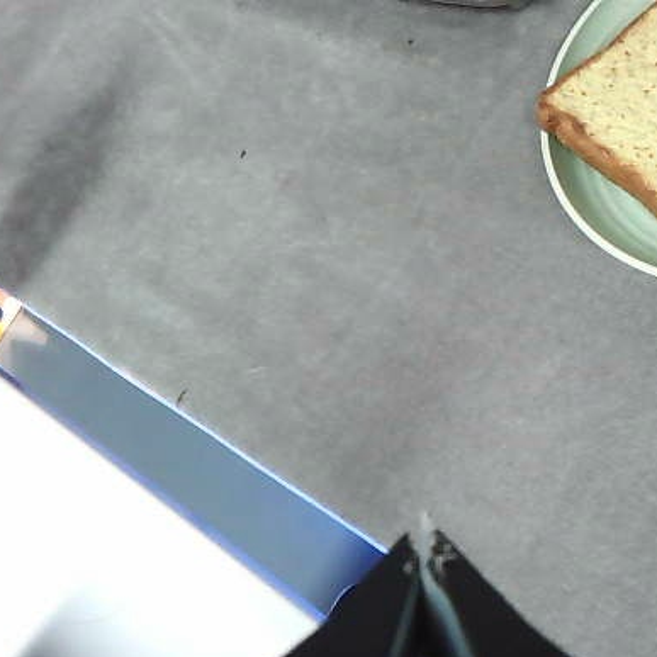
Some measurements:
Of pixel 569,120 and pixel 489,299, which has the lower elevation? pixel 489,299
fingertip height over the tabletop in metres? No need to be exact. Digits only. 0.20
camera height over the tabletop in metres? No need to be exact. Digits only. 0.33
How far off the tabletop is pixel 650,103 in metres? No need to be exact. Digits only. 0.03
